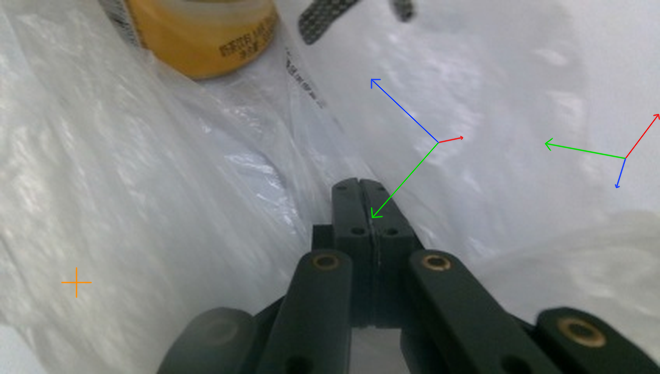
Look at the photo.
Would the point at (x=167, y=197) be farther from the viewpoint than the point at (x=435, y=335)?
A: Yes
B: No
A
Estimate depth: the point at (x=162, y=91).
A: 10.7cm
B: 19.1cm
A
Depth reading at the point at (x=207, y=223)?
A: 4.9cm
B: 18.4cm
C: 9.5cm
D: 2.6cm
C
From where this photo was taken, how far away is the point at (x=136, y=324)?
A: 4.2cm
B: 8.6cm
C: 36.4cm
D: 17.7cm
B
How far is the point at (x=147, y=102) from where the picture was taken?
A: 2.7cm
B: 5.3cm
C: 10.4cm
C
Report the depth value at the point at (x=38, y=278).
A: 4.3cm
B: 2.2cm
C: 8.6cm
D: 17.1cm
C
